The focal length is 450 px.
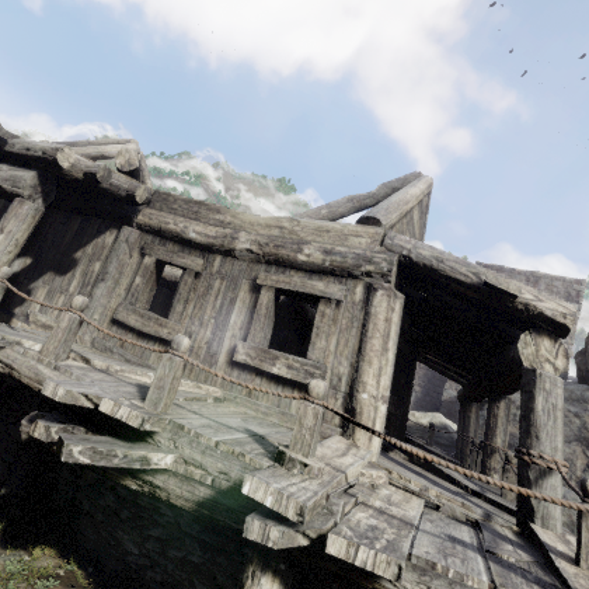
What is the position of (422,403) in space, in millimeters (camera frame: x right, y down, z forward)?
(8362, 7127, 32071)

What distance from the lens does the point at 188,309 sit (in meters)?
7.23

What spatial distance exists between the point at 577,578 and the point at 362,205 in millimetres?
8079

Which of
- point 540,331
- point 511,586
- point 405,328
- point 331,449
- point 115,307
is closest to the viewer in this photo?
point 511,586

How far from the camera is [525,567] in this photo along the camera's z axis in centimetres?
403

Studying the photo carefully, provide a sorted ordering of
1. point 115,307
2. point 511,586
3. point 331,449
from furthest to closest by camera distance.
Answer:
1. point 115,307
2. point 331,449
3. point 511,586

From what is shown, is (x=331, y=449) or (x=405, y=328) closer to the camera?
(x=331, y=449)

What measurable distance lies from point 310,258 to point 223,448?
11.4 feet

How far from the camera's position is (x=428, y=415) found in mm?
23855

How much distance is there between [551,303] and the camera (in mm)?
5950

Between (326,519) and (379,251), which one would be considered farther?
(379,251)

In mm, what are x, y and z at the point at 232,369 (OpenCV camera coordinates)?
(-951, 1084, 6656)

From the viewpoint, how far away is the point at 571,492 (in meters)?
12.7

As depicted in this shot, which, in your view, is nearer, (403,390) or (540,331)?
(540,331)

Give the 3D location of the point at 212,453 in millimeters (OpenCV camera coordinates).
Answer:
(-746, 1391, 4027)

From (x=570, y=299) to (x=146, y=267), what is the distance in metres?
29.1

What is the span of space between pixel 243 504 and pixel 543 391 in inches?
150

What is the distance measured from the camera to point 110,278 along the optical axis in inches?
301

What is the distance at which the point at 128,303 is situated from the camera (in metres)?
7.46

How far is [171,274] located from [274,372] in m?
9.63

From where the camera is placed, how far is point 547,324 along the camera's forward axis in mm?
5944

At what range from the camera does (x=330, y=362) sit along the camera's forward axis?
6.36 metres

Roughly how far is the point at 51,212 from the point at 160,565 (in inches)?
262
